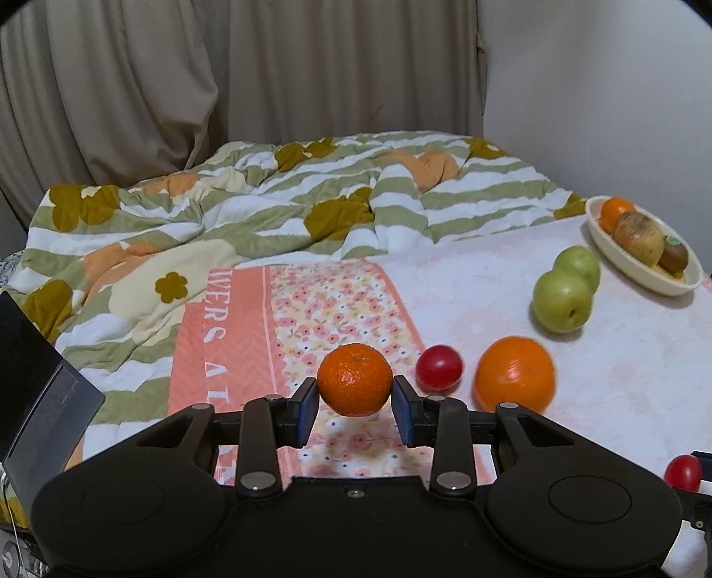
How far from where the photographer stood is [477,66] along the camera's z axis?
42.09 inches

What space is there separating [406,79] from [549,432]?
1508mm

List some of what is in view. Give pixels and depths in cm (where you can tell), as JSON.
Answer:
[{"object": "rumpled quilt", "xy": [267, 195]}, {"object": "mandarin", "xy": [355, 379], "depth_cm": 13.5}]

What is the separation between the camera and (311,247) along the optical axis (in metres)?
0.683

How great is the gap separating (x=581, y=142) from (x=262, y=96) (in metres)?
1.172

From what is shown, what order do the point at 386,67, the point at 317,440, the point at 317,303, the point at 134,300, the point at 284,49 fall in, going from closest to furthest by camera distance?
the point at 317,440, the point at 317,303, the point at 134,300, the point at 284,49, the point at 386,67

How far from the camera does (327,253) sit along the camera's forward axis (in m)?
0.663

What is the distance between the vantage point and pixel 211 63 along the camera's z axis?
2.841 feet

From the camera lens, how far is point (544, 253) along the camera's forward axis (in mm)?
329

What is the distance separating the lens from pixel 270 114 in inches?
45.00

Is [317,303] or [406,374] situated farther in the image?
[317,303]

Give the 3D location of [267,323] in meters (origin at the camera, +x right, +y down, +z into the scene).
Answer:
(-0.075, 0.011, 0.271)

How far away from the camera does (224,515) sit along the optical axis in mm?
49

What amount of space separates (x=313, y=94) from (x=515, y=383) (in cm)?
134.4

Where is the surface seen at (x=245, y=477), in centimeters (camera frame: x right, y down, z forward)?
(-2.4, 3.6, 6.2)

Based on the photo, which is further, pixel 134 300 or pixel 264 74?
pixel 264 74

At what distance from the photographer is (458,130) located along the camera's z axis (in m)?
1.368
